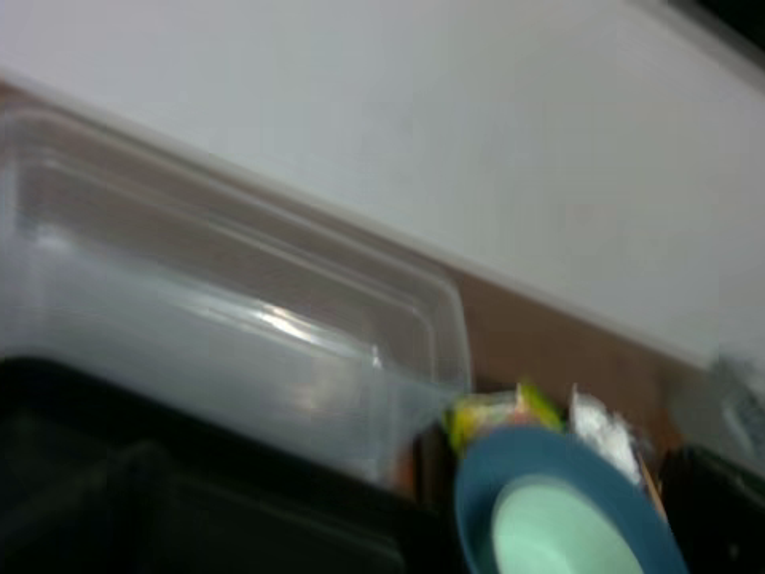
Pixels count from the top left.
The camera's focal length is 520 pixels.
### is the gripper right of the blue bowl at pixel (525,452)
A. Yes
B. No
B

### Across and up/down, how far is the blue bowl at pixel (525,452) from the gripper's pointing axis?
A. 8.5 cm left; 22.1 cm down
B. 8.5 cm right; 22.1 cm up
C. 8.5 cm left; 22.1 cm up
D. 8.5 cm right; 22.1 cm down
D

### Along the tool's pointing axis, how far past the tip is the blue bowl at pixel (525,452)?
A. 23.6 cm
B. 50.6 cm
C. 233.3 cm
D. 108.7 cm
A

